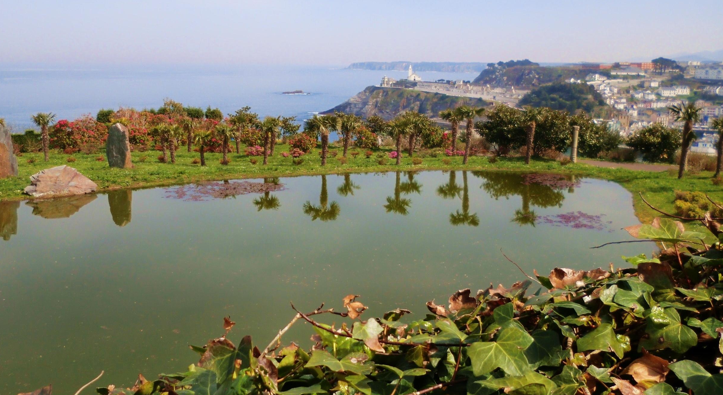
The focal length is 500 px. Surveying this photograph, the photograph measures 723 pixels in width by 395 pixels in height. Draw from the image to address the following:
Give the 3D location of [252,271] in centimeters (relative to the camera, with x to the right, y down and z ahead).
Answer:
(-185, 125, 833)

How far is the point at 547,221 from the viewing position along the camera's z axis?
11.9 m

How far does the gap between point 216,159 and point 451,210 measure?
35.8 ft

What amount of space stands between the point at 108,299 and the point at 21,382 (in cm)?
204

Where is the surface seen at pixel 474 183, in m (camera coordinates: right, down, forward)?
(3.73, -0.47, 16.69)

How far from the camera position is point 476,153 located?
23655mm

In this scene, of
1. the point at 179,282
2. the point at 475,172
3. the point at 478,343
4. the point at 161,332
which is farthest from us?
the point at 475,172

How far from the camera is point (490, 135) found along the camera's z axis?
2276 centimetres

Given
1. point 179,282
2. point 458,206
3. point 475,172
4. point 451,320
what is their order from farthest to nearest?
point 475,172, point 458,206, point 179,282, point 451,320

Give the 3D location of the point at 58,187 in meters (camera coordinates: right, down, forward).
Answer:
(-8.34, -0.29, 13.39)

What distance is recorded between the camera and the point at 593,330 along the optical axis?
3.17 feet

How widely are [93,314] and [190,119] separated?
626 inches

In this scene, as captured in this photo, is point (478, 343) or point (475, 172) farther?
point (475, 172)

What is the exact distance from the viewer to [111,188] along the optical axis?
14385 mm

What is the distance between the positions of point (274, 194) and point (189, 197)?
2345 mm

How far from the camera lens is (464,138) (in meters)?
25.4

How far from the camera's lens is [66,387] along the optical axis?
205 inches

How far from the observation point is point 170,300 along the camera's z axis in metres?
7.23

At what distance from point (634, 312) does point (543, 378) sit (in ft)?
1.02

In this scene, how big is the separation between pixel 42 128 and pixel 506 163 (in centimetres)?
1796

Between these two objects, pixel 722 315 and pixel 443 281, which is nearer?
pixel 722 315

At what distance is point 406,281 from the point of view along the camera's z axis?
8.01 m

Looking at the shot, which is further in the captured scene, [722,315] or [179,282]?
[179,282]
